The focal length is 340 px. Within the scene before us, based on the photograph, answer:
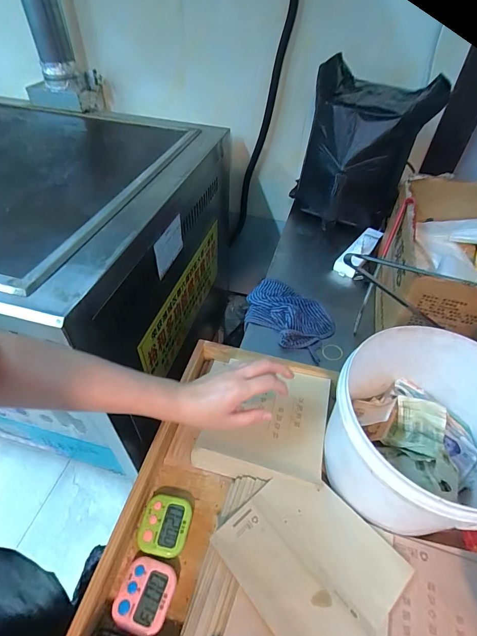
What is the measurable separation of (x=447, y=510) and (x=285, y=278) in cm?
63.2

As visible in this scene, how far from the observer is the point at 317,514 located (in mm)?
432

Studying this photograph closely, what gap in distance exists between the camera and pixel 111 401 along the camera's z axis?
0.39 meters

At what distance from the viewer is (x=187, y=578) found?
0.41 metres

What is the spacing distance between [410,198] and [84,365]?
626 mm

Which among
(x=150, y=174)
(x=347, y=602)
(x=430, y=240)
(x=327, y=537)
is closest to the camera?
(x=347, y=602)

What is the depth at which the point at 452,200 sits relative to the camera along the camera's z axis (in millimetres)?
764

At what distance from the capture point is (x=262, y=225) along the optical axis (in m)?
1.46

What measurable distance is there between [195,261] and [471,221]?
72.9cm

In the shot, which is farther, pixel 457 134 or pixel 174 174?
pixel 457 134

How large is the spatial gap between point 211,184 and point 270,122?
0.920 feet

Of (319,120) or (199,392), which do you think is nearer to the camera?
(199,392)

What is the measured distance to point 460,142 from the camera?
105.3cm

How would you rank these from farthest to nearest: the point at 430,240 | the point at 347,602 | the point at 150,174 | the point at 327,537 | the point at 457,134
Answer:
the point at 457,134 > the point at 150,174 > the point at 430,240 > the point at 327,537 > the point at 347,602

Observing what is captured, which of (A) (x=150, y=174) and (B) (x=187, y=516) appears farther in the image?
(A) (x=150, y=174)

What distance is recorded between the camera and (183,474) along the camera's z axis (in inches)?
19.19

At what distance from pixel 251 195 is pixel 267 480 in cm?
110.9

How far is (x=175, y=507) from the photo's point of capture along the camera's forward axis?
1.451 ft

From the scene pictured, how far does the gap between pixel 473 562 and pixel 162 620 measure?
369mm

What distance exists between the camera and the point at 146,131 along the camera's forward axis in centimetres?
112.5

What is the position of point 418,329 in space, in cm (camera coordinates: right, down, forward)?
(23.0, 1.5, 43.0)

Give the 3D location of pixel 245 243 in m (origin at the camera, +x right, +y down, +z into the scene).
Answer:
(0.033, -0.337, 1.529)

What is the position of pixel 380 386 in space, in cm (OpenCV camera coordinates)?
(22.2, 10.7, 52.9)
